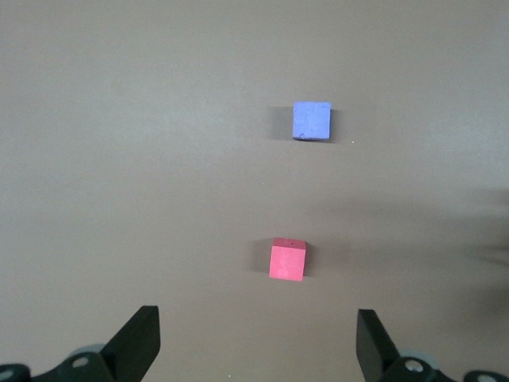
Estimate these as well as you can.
The red-pink cube lies roughly 43.3 cm from the fingertips.
